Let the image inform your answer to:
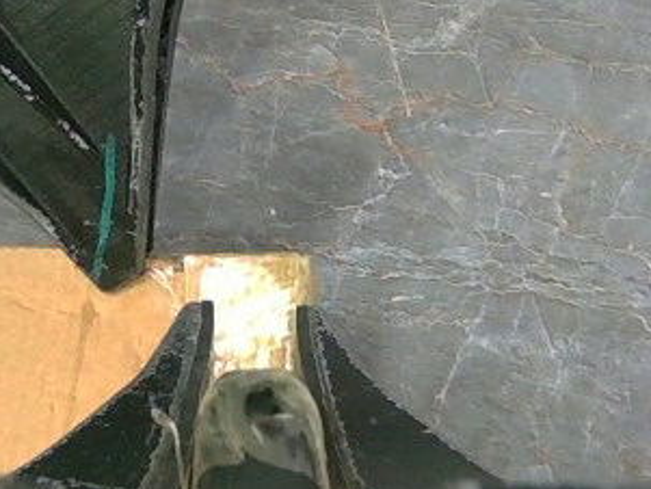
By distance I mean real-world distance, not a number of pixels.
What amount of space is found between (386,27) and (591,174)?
0.089 m

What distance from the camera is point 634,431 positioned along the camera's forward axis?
9.50 inches

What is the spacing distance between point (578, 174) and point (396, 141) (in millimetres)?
59

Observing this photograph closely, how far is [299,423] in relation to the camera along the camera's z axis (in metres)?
0.106

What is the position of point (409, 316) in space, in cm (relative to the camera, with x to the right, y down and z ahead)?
(2.5, 2.2, 25.9)

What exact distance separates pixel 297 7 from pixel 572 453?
0.180m

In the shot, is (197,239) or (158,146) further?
(197,239)

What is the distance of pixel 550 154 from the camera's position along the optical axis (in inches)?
10.97

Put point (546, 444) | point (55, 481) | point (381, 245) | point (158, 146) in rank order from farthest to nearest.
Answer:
point (381, 245)
point (546, 444)
point (158, 146)
point (55, 481)

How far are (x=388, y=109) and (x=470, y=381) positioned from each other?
3.83 inches

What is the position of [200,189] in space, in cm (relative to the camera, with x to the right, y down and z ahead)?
(-4.2, -1.9, 28.3)

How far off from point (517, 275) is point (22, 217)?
0.165 m

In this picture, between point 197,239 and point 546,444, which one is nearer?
point 546,444

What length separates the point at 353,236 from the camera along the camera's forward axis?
0.891 feet

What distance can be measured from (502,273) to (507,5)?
0.341ft

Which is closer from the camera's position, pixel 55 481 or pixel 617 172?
pixel 55 481

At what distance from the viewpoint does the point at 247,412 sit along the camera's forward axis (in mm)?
105

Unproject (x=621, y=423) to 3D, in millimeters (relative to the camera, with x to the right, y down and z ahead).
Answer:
(82, 49, 242)

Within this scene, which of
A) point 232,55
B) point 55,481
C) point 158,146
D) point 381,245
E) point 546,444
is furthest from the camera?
point 232,55

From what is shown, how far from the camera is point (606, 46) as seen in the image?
0.294 metres

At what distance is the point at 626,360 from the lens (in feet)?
0.818

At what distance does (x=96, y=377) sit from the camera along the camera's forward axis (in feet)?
0.680

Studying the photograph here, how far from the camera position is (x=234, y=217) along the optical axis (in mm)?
278
